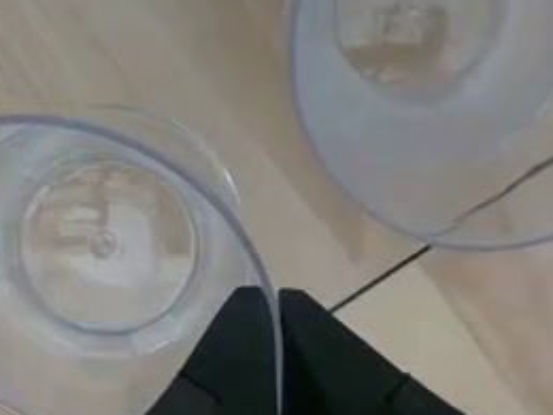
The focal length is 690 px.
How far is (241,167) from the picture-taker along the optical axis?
9.97 inches

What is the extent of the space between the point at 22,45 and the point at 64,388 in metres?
0.125

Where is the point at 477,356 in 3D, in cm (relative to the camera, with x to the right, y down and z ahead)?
(8.1, 6.0, 28.7)

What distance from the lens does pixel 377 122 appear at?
0.250m

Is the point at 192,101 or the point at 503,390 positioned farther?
the point at 503,390

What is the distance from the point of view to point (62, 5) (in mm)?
230

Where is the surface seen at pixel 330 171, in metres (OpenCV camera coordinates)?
(0.019, -0.013, 0.254)

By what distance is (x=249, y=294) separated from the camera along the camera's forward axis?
0.339 ft

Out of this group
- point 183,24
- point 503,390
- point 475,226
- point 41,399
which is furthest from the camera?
point 503,390

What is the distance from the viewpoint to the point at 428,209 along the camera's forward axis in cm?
26.2

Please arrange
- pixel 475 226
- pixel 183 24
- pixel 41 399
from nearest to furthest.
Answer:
1. pixel 41 399
2. pixel 183 24
3. pixel 475 226

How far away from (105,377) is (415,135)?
0.463 feet

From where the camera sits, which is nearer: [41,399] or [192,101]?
[41,399]

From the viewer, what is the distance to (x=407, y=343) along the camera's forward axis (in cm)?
28.4

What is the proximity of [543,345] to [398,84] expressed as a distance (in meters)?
0.125

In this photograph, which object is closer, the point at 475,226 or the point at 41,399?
the point at 41,399

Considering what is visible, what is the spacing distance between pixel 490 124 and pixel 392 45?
47 mm

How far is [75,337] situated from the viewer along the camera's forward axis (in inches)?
7.07

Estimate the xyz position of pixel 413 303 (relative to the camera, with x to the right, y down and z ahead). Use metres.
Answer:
(0.053, 0.038, 0.277)

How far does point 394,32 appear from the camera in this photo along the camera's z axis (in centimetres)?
24.0

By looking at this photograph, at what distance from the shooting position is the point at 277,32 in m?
0.236

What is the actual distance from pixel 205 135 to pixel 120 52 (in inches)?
1.65
